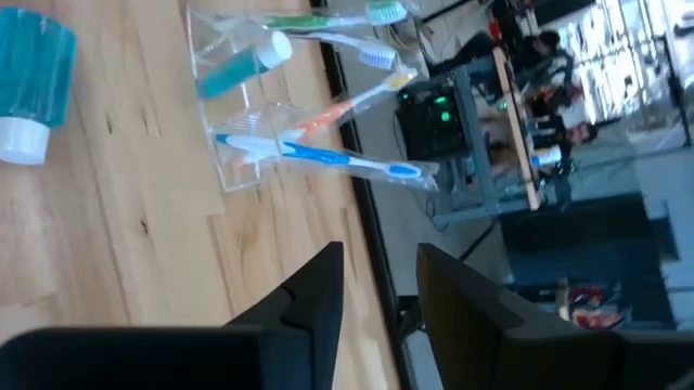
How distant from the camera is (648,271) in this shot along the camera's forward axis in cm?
362.0

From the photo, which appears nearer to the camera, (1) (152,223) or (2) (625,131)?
(1) (152,223)

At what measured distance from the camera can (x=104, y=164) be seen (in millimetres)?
244

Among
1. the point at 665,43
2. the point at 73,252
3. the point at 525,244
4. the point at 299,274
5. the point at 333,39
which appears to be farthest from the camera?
the point at 525,244

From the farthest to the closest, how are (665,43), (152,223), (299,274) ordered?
(665,43) → (152,223) → (299,274)

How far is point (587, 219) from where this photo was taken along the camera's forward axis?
3.97 meters

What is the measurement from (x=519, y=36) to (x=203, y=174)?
134.66 inches

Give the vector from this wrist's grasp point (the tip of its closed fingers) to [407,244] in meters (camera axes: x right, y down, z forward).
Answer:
(0.436, 0.336, 2.501)

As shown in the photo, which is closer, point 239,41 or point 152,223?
point 152,223

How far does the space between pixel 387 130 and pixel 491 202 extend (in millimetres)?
1045

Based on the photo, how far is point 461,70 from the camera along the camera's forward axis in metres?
2.95

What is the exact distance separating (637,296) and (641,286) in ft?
0.37

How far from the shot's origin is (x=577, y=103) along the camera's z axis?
3373 millimetres

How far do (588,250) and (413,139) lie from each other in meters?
2.62

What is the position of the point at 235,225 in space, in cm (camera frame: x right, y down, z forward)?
(-10.3, 2.7, 32.7)

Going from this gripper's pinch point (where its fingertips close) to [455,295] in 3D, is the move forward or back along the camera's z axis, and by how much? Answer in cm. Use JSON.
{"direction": "back", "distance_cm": 3.4}

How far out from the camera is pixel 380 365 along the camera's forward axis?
47.9 cm

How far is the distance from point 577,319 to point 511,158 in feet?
5.21

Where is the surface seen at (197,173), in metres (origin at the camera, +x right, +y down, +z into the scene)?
(-0.129, -0.020, 0.304)

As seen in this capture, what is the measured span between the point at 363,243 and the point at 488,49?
9.553 ft

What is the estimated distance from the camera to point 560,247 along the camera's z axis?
4146 mm

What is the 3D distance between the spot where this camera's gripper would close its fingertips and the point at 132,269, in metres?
0.21

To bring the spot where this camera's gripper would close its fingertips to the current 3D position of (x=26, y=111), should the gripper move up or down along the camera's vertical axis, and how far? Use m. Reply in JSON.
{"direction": "up", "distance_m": 0.067}

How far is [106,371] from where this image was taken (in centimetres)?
3.6

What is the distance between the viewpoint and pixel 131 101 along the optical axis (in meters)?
0.27

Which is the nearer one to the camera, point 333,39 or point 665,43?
point 333,39

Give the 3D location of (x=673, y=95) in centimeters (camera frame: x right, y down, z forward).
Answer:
(290.6, -89.4, 310.6)
